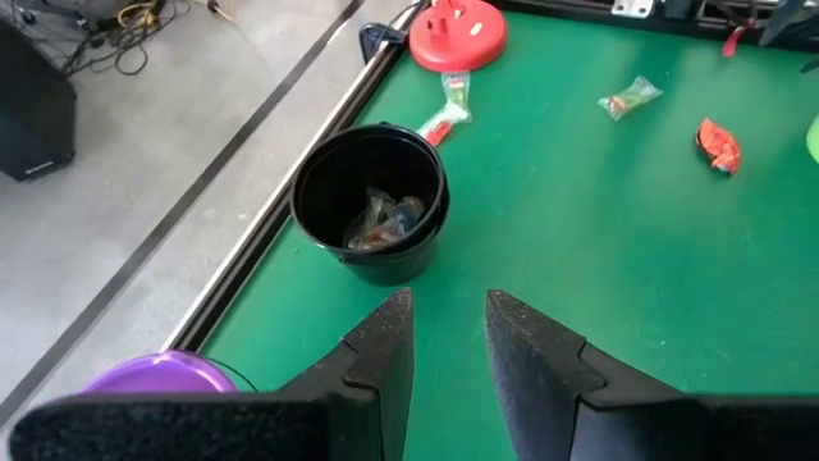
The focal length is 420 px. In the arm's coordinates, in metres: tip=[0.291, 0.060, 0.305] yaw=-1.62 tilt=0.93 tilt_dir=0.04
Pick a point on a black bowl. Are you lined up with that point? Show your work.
Black bowl: pixel (371, 199)
Spot straight below the gripper: (469, 443)
Error right in the picture ≈ -0.095 m
Error up in the picture ≈ 0.253 m
Picture right, in the arm's axes = (cos(yaw), sin(yaw)) = (cos(-1.62), sin(-1.62)) = (-0.049, -0.999)
Picture up, in the arm's axes = (-sin(yaw), cos(yaw)) = (0.999, -0.049)
Move = error right * picture right + error up * picture up = -0.095 * (-0.049, -0.999) + 0.253 * (0.999, -0.049) = (0.257, 0.083) m
Target = tip + move = (0.291, 0.060) + (0.257, 0.083) = (0.548, 0.143) m
Length of the move = sqrt(0.257^2 + 0.083^2) = 0.270 m
Lined up (within 0.02 m)? 0.270 >= 0.02, so no
